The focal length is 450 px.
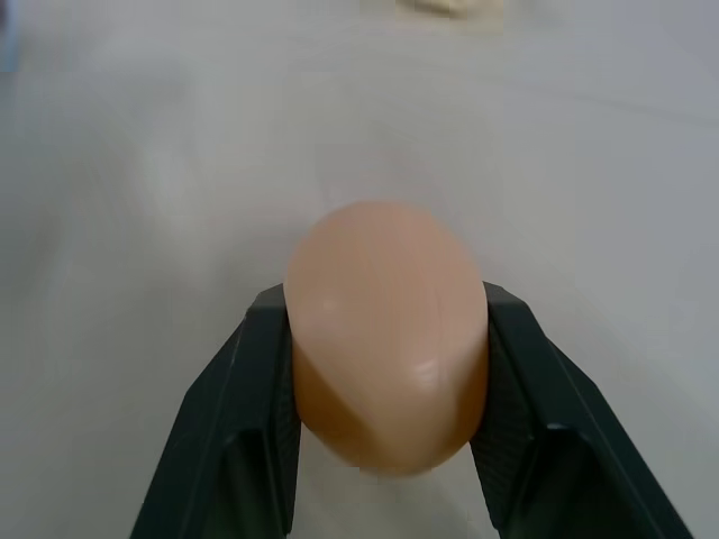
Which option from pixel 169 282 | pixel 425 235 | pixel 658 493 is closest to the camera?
pixel 658 493

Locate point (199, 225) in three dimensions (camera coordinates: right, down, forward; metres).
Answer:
(-0.051, -0.015, 0.146)

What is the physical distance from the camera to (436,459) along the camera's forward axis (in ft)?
0.224

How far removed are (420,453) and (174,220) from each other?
0.378 feet

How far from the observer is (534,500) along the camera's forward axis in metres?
0.062

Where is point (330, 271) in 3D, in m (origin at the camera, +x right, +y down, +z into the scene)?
(-0.003, 0.000, 0.072)

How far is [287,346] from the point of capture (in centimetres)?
6.9

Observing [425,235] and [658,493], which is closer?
[658,493]

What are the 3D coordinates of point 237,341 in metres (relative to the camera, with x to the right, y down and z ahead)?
(-0.018, 0.011, 0.068)

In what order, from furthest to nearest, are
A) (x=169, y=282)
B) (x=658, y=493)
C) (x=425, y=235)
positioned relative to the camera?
(x=169, y=282), (x=425, y=235), (x=658, y=493)

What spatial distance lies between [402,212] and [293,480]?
0.049 meters

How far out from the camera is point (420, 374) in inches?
2.54

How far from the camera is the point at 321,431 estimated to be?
0.071 meters

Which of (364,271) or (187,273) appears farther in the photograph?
(187,273)

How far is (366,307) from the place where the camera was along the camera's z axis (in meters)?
0.068

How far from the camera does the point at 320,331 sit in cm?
6.7

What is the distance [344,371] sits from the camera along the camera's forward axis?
0.215 feet

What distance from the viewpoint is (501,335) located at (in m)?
0.069

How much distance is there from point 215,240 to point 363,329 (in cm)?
9.0

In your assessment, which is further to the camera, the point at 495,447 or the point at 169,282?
the point at 169,282
